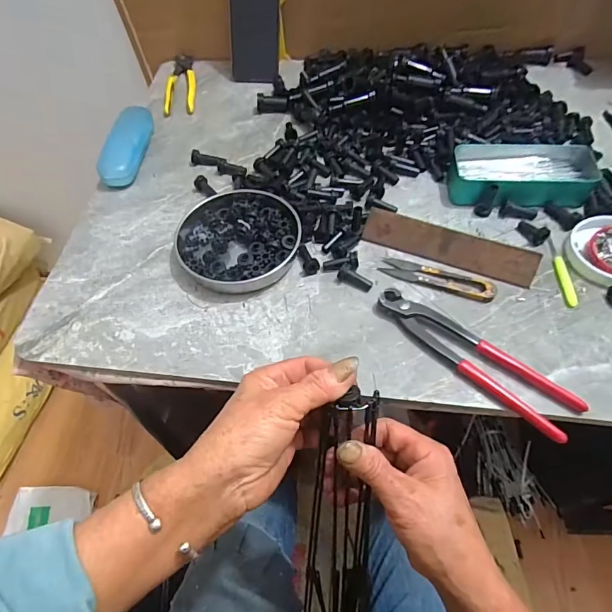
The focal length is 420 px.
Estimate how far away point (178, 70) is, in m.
0.680
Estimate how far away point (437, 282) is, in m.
0.438
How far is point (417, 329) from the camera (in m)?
0.381
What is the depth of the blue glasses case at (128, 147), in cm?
59.0
